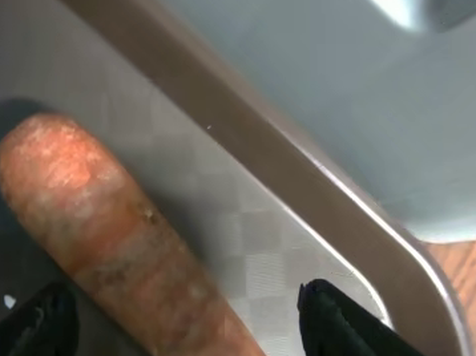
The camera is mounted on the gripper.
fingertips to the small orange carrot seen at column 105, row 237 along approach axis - 0.6 cm
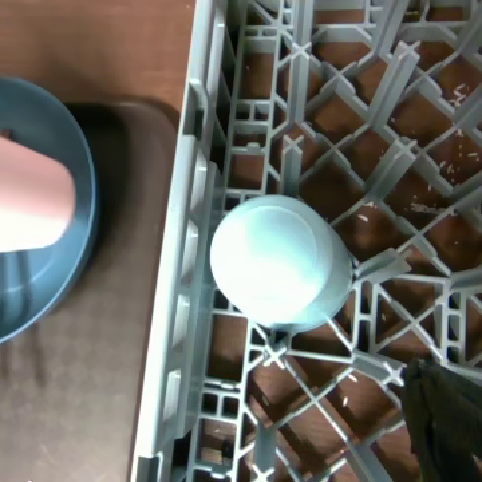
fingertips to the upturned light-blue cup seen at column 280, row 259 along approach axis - 10.4 cm
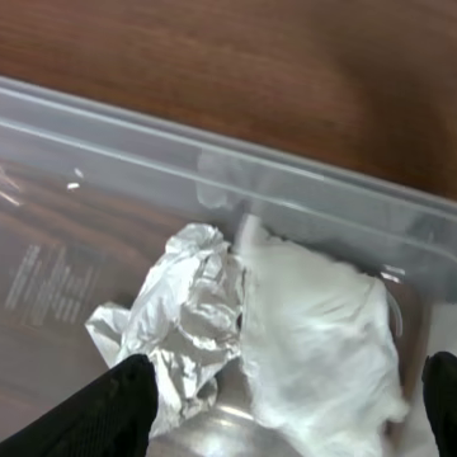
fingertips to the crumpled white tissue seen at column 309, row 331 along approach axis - 7.2 cm
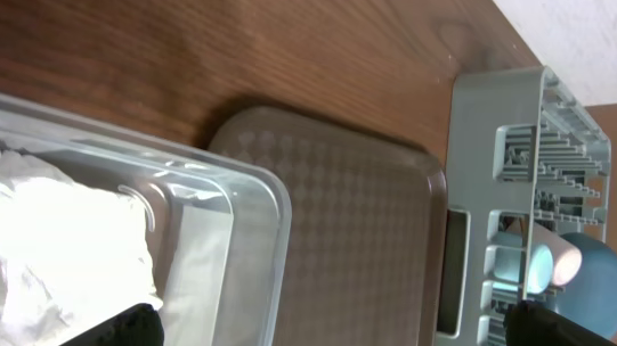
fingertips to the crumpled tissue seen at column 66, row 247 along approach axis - 6.2 cm
